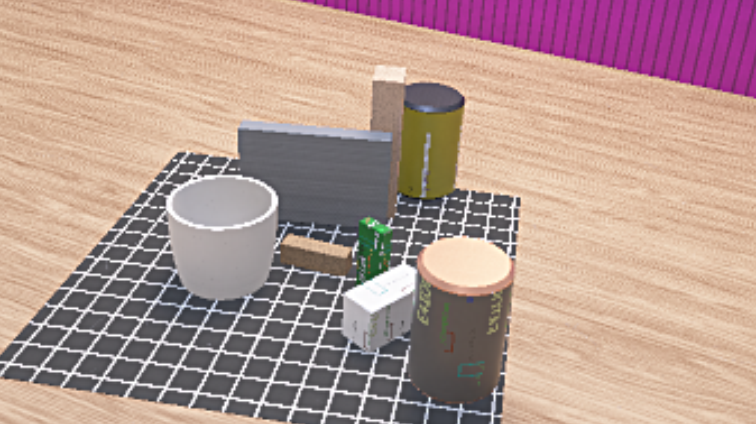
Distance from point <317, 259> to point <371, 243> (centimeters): 7.4 cm
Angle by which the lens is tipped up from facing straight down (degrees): 59°
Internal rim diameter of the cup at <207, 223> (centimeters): 8.6 cm
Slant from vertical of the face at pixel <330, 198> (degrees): 0°
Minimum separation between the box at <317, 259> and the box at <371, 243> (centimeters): 2.0 cm
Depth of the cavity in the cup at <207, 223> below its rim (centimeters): 7.5 cm
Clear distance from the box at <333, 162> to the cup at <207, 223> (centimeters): 5.2 cm
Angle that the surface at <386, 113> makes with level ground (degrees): 90°
